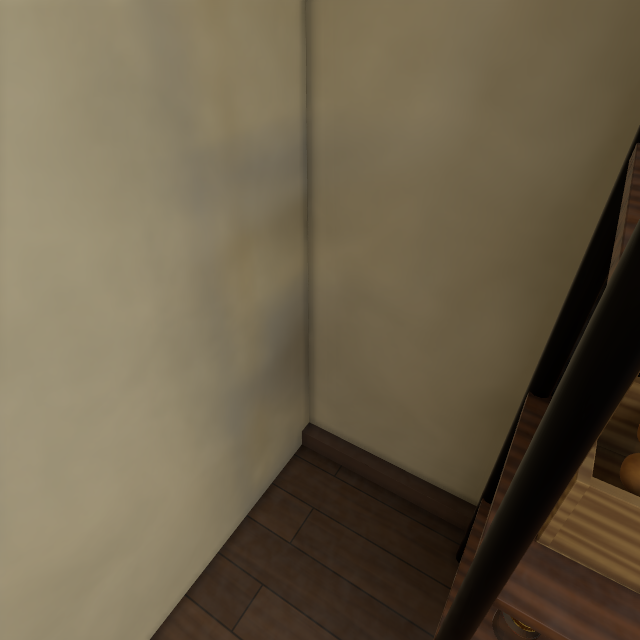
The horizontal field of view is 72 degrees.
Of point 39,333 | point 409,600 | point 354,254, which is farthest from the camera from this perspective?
point 409,600

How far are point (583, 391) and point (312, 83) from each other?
99.8 cm

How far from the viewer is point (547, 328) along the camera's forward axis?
3.651 ft

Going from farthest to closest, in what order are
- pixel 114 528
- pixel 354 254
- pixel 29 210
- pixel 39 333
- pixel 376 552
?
pixel 376 552 > pixel 354 254 > pixel 114 528 > pixel 39 333 > pixel 29 210

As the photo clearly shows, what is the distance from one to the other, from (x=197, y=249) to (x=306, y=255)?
492mm

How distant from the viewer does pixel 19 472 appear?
77.6 cm

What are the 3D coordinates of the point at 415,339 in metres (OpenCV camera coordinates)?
(0.295, 0.060, 1.360)

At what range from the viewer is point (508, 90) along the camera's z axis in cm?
89.1

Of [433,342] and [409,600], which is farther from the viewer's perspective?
[409,600]

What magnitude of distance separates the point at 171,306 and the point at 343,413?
38.61 inches

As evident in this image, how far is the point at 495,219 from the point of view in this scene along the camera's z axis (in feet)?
3.410

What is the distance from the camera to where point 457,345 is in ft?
4.224

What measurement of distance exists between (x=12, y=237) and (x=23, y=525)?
544 mm

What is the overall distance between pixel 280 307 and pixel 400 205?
479 mm

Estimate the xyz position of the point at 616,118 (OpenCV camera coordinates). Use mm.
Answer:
(554, -377, 824)

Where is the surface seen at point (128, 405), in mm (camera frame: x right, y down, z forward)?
(-413, 184, 951)

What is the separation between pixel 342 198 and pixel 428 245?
10.78 inches

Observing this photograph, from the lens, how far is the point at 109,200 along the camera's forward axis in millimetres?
752

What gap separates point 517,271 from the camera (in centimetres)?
107.7

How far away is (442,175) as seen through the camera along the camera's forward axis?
3.449ft

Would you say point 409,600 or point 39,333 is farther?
point 409,600

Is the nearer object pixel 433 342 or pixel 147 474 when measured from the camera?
pixel 147 474

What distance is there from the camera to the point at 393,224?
1.190 m
